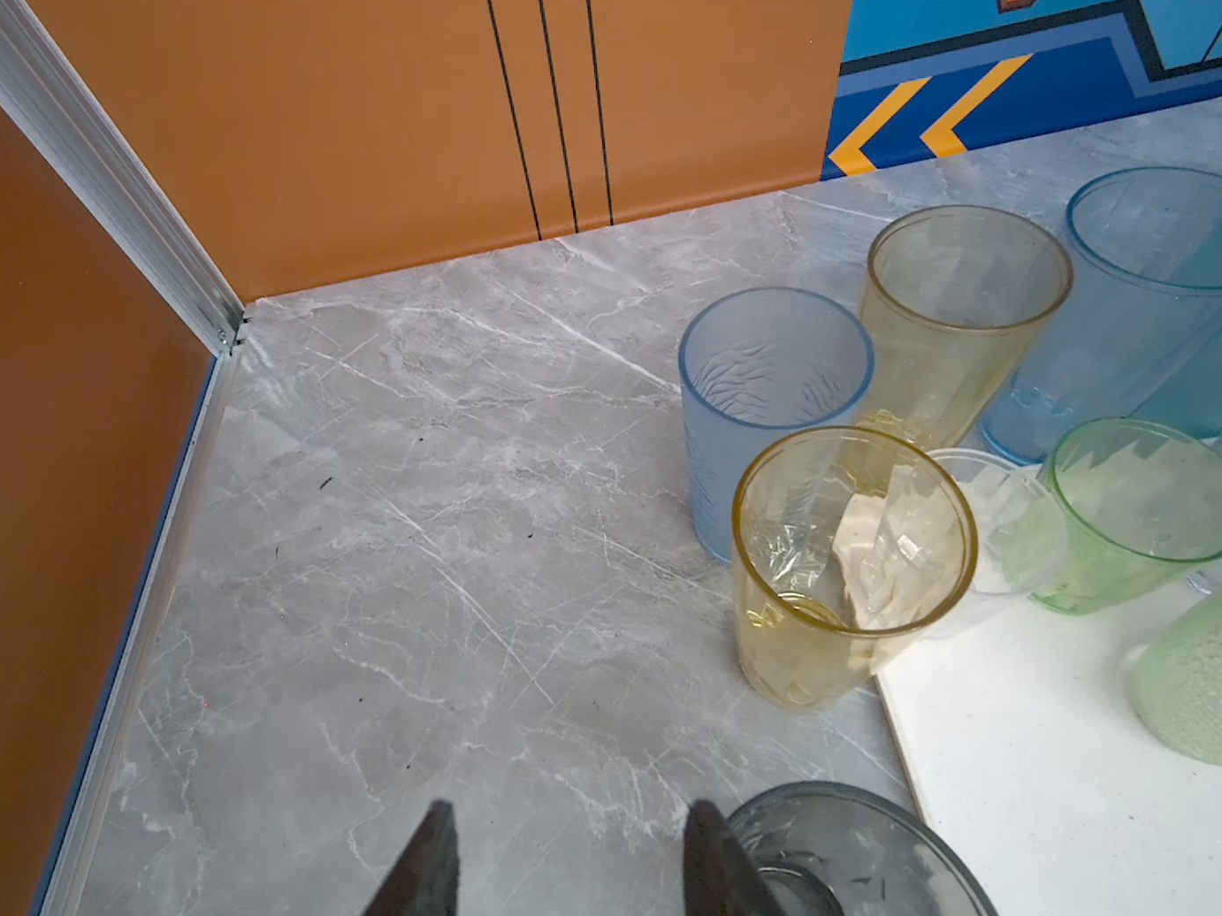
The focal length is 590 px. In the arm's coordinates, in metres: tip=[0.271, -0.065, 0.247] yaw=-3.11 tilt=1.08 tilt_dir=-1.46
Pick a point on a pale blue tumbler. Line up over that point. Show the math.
Pale blue tumbler: pixel (778, 354)
Where the gripper would land: (636, 908)
Error right in the image ≈ 0.095 m
Error up in the image ≈ 0.223 m
Image right, in the arm's axes = (cos(yaw), sin(yaw)) = (cos(-3.11), sin(-3.11)) = (-1.000, -0.032)
Image up, in the arm's axes = (-sin(yaw), cos(yaw)) = (0.032, -1.000)
Move = error right * image right + error up * image up = 0.095 * (-1.000, -0.032) + 0.223 * (0.032, -1.000) = (-0.088, -0.226) m
New position = tip + move = (0.271, -0.065) + (-0.088, -0.226) = (0.183, -0.291) m
Distance to move = sqrt((-0.088)^2 + (-0.226)^2) = 0.243 m
Lined up already (within 0.02 m)? 0.243 >= 0.02, so no
